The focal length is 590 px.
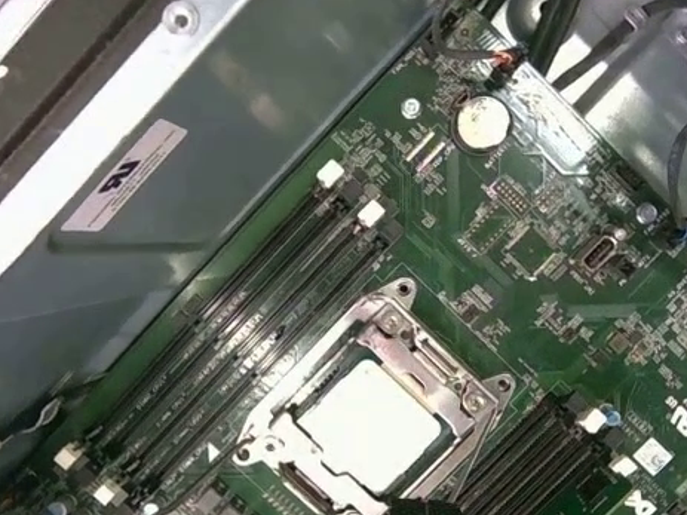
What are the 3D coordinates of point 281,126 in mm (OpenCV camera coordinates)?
(-19, -41, 190)

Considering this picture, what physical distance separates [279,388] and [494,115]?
0.138 metres

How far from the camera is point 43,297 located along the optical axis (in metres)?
0.142

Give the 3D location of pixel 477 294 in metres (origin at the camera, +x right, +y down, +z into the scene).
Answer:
(0.054, 0.015, 0.234)

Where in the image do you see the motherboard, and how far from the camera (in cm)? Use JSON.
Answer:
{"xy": [540, 233], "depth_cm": 23.1}

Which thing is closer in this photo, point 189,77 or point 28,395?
point 189,77

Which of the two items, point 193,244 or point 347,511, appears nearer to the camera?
point 193,244

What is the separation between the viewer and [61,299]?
153mm

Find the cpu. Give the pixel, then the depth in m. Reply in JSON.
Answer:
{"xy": [364, 423], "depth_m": 0.230}

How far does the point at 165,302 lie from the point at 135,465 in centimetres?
6.9

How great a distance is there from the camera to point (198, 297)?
0.241 meters

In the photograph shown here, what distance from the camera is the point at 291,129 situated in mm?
201

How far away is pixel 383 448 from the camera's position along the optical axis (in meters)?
0.230

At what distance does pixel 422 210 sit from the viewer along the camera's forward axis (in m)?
0.234

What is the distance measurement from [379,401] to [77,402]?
124 millimetres

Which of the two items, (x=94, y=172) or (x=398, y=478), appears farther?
(x=398, y=478)

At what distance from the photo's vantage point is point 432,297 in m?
0.235

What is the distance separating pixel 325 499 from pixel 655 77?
0.224m

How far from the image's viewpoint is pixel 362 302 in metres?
0.233
